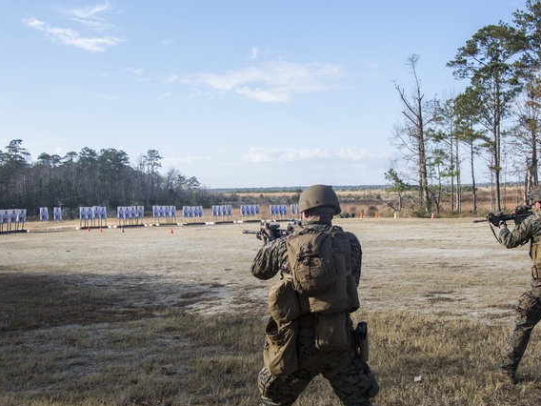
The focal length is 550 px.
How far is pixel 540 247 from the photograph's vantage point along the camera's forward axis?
5895 millimetres

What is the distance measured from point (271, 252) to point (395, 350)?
3.89 metres

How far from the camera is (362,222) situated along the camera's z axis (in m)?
42.5

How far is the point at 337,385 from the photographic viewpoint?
13.1 feet

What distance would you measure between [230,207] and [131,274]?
3901 centimetres

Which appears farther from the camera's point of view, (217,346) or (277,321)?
(217,346)

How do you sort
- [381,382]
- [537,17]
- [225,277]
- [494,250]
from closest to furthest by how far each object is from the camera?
1. [381,382]
2. [225,277]
3. [494,250]
4. [537,17]

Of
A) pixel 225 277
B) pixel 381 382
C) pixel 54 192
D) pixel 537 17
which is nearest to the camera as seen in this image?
pixel 381 382

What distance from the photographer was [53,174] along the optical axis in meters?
79.9

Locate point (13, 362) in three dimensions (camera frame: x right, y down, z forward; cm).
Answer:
(-329, 207, 757)

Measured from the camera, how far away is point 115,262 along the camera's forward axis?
19635 mm

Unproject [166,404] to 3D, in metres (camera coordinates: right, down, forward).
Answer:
(-1.05, 2.07, 5.84)

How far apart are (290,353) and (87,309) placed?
27.8 feet

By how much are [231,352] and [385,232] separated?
78.1 feet

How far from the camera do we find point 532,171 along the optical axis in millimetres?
41749

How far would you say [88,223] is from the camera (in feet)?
167

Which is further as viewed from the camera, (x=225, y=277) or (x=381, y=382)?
(x=225, y=277)

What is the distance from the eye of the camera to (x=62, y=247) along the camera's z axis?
2604cm

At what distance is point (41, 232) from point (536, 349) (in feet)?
120

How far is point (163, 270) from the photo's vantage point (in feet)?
57.5

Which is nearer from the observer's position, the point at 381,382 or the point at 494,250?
the point at 381,382

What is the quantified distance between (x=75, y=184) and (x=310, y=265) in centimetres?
7616

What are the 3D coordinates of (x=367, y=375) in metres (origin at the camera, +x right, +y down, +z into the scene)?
(0.70, 1.25, 3.94)
